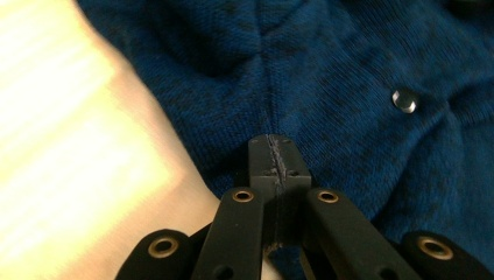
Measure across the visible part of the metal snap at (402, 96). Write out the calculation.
Actual size ~ 1.4 cm
Edge pixels: (394, 91), (416, 107)
Size in the image = sqrt((416 - 394)**2 + (107 - 91)**2) = 27 px
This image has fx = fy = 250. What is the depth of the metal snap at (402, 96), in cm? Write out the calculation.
Distance from the camera = focal length * actual size / size in the image = 250 * 1.4 / 27 = 13.0 cm
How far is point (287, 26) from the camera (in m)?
0.116
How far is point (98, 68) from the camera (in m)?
0.114
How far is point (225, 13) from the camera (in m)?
0.098
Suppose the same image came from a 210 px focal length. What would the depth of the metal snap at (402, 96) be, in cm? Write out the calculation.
Distance from the camera = focal length * actual size / size in the image = 210 * 1.4 / 27 = 10.9 cm
